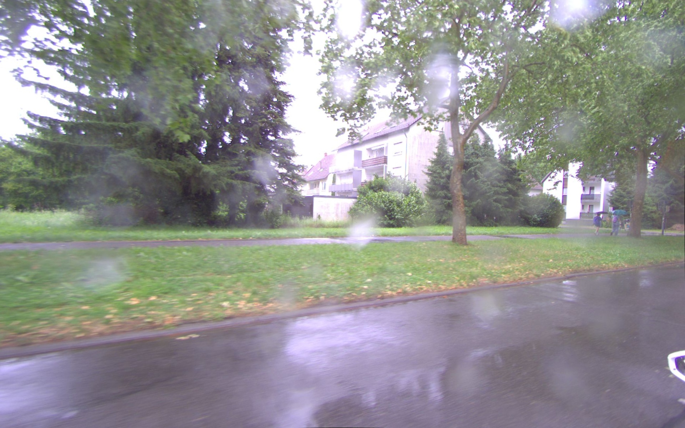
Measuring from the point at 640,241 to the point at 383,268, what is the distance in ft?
56.5

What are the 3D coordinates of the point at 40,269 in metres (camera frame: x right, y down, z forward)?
(-5.24, 0.88, 6.05)

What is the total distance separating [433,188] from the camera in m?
35.1

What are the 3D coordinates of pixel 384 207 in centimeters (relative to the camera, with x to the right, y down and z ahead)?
(323, -74, 2911)

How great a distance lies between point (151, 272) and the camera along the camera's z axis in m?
6.35

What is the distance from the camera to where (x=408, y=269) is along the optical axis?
8000 millimetres

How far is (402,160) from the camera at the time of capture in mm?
39673

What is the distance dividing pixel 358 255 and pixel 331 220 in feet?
59.2

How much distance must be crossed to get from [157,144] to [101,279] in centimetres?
1758

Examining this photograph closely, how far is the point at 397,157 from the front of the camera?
40.5m

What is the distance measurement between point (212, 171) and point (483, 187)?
27.0 metres

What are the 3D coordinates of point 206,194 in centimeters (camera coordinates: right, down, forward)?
(-901, -136, 2279)

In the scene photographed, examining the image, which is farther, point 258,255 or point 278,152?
point 278,152

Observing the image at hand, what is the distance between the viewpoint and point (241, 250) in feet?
29.2

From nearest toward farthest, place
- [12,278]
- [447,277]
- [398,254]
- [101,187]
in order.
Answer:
[12,278] → [447,277] → [398,254] → [101,187]

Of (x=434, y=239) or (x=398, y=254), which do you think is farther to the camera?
(x=434, y=239)

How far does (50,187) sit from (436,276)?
61.3ft

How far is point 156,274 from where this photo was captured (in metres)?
6.35

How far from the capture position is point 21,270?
5.84m

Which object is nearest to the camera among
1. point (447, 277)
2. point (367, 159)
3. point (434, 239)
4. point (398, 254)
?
point (447, 277)

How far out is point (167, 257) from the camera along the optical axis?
308 inches

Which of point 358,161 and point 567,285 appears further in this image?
point 358,161

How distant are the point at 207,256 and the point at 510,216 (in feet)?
124
